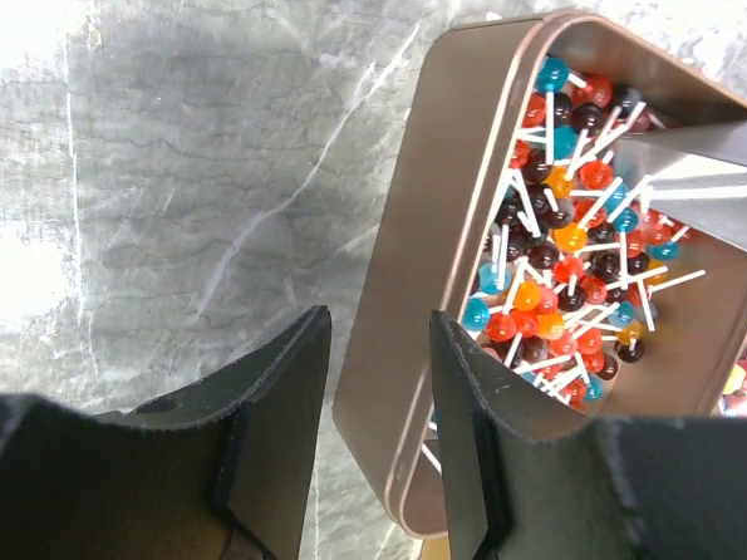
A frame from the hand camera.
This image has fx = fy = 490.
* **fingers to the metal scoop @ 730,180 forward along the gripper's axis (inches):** 2.7
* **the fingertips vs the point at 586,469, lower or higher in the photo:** higher
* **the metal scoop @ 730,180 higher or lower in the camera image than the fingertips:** higher
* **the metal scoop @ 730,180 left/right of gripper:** right
